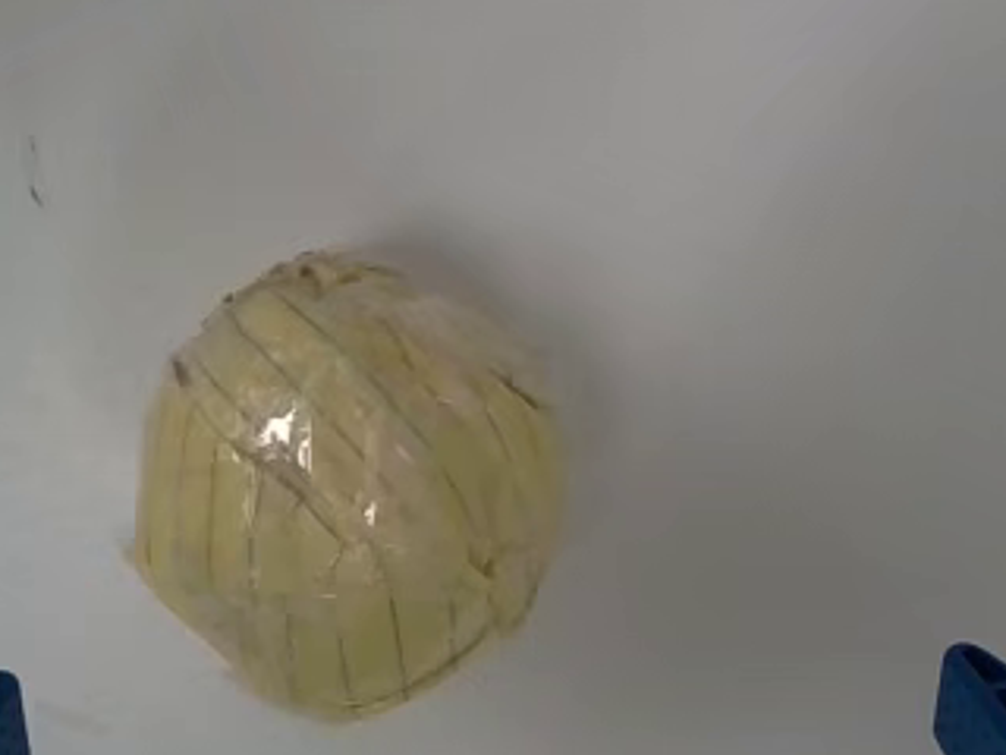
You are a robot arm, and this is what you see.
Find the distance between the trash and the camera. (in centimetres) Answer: 16.6
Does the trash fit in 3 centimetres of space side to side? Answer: no
